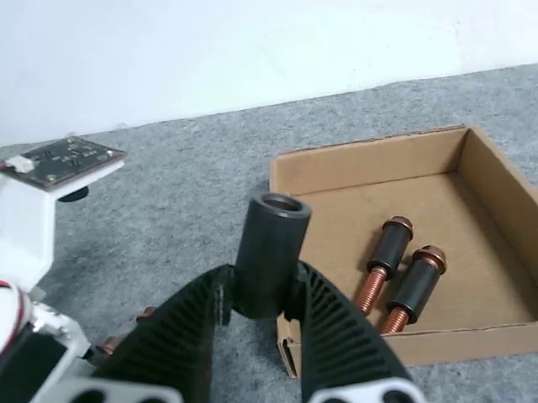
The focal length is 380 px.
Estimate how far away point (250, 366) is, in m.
0.213
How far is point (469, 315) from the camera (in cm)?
21.5
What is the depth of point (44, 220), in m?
0.138
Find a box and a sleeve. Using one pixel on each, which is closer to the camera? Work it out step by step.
Box: at (370, 164), depth ≈ 30.1 cm
Sleeve: at (270, 251), depth ≈ 11.4 cm
Compare the depths: 11.4 < 30.1
Closer: sleeve
